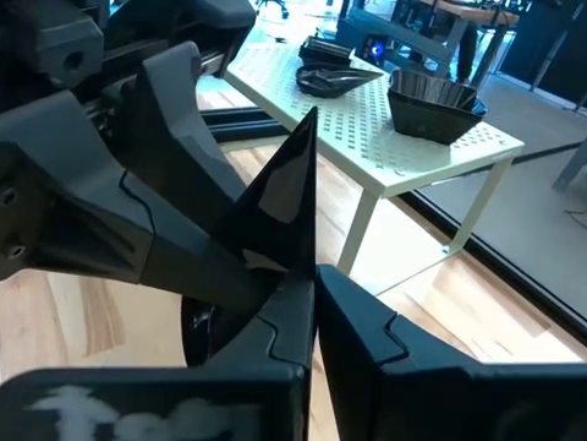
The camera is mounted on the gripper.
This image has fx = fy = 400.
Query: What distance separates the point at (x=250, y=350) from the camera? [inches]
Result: 2.4 inches
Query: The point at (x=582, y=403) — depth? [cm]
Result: 3.7 centimetres
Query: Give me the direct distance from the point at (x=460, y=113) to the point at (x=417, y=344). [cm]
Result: 31.8 centimetres
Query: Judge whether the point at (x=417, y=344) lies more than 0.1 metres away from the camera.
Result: Nope
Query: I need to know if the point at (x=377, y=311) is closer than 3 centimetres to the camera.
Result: Nope
